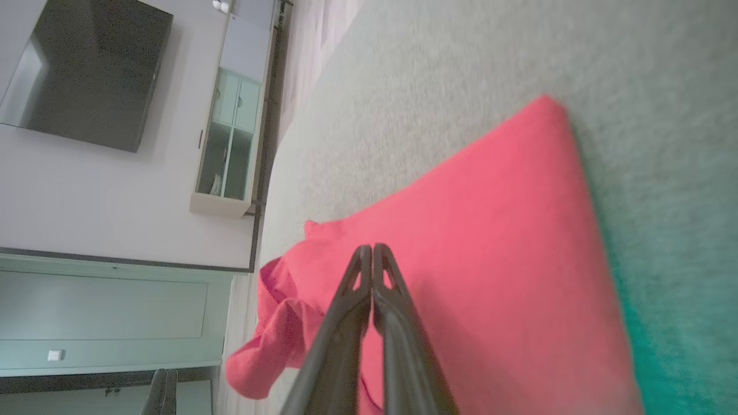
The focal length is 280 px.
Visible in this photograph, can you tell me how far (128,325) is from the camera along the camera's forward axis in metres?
2.17

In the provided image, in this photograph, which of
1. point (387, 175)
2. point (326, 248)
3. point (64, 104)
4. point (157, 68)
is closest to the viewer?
point (387, 175)

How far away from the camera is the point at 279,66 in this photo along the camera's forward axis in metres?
2.62

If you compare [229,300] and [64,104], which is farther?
[229,300]

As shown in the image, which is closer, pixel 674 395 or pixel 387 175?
pixel 674 395

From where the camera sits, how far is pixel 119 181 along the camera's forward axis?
1855 mm

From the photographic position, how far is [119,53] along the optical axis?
194.2cm

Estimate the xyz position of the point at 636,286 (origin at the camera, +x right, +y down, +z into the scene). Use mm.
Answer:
(71, 15, 73)

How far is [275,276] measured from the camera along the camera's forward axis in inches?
8.41

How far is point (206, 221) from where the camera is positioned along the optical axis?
2115mm

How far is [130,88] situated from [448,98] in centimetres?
267.6

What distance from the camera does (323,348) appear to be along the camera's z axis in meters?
0.06

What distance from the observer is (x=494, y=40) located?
117 millimetres

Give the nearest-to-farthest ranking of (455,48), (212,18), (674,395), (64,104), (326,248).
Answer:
(674,395) < (455,48) < (326,248) < (64,104) < (212,18)

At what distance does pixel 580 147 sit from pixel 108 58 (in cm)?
287.7

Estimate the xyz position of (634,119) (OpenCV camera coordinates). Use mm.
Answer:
(74, -31, 75)

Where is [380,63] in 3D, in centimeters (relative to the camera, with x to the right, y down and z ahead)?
(0.9, -12.0, 20.2)

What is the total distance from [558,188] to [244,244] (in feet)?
7.85

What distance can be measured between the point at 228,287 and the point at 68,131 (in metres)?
1.59

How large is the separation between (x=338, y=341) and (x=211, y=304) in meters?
2.89

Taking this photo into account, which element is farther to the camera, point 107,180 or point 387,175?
point 107,180

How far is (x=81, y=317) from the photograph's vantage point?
201.4 centimetres

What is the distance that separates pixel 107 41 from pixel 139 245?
1.49m
